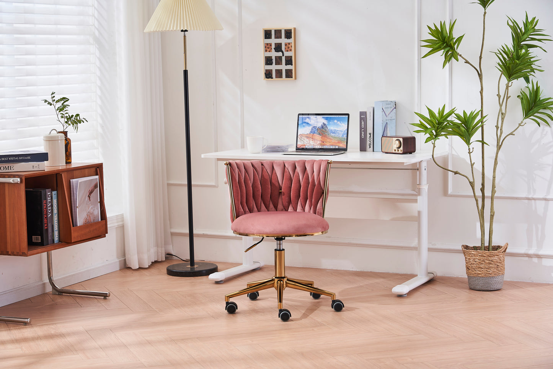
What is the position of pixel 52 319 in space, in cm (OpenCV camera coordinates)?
(-116, 70, 299)

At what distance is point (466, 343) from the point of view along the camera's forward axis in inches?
101

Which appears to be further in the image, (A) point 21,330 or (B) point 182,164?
(B) point 182,164

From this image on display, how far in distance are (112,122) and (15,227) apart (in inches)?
51.2

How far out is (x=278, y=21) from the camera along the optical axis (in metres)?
3.91

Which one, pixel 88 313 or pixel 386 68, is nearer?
pixel 88 313

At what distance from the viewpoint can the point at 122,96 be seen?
3.91 m

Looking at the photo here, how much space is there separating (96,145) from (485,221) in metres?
2.61

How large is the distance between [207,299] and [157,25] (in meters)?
1.67

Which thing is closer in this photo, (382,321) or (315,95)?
(382,321)

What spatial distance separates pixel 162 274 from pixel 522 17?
2755 millimetres

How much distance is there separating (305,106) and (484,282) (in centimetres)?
159

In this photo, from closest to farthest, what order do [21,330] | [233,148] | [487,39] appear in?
[21,330] < [487,39] < [233,148]

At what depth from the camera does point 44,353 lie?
2.55 meters

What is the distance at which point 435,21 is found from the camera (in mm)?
3562

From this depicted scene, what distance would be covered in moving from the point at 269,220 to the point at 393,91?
1.38 m

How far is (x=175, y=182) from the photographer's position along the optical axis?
168 inches

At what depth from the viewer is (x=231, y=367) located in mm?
2373

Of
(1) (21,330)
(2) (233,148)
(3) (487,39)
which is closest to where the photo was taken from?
(1) (21,330)

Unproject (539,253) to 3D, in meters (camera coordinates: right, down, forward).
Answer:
(1.59, 0.42, 3.48)

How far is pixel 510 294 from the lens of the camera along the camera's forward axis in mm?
3275

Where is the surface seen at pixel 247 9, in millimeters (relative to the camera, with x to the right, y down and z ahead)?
(-199, -1197, 3965)

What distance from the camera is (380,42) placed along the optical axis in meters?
3.70
